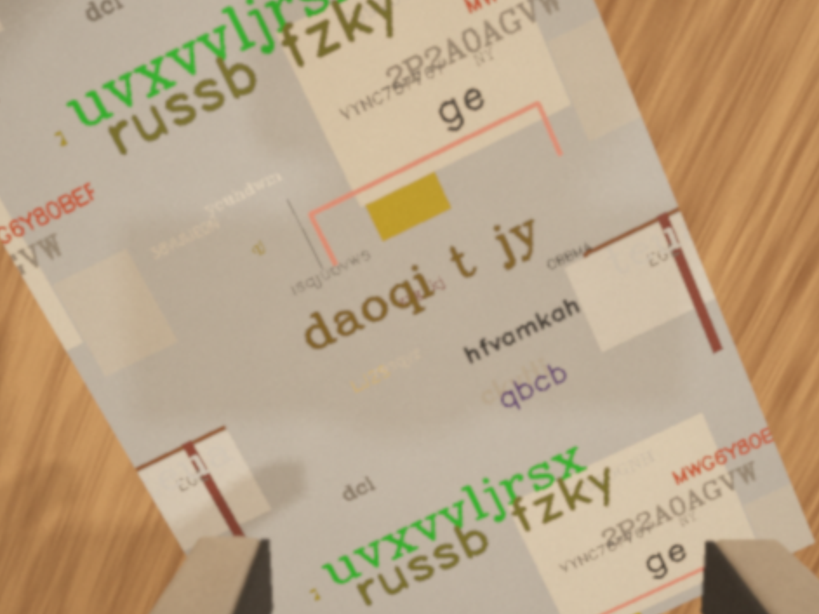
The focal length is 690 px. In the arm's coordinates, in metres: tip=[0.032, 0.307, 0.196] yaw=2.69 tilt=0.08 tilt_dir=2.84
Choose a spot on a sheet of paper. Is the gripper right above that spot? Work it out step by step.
Sheet of paper: pixel (371, 258)
Where the gripper would land: (410, 333)
Offset right in the image ≈ -0.013 m
Offset up in the image ≈ 0.027 m
Image right, in the arm's axes = (cos(yaw), sin(yaw)) = (cos(2.69), sin(2.69)) = (-0.900, 0.436)
Image up, in the arm's axes = (-sin(yaw), cos(yaw)) = (-0.436, -0.900)
Move = offset right × image right + offset up × image up = -0.013 × (-0.900, 0.436) + 0.027 × (-0.436, -0.900) = (0.000, -0.030) m
Goal = tip + move = (0.032, 0.307) + (0.000, -0.030) = (0.032, 0.277) m
Distance to move = √(0.000² + (-0.030)²) = 0.030 m
Lined up (within 0.02 m)? 0.030 ≥ 0.02, so no
